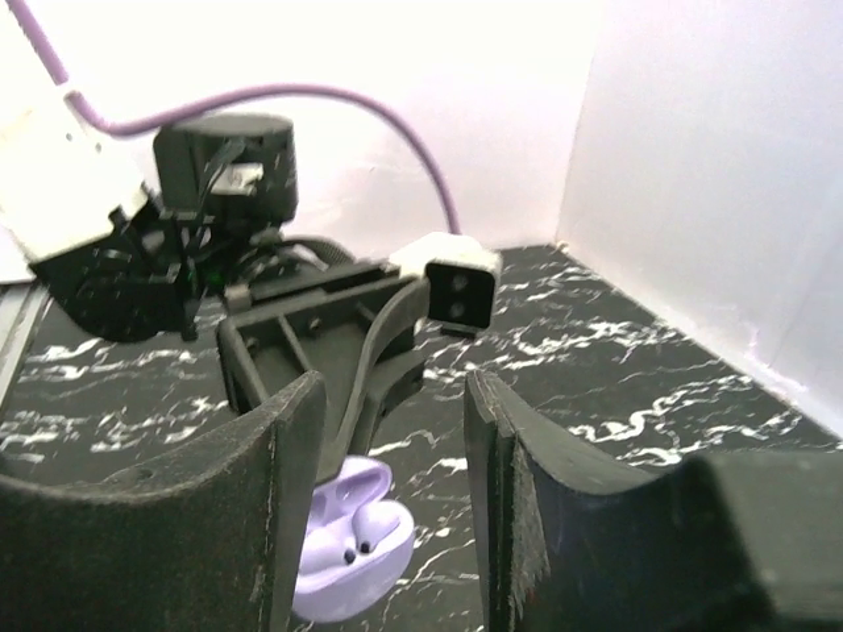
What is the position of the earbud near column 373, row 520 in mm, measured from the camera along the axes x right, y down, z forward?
(-17, 70, 180)
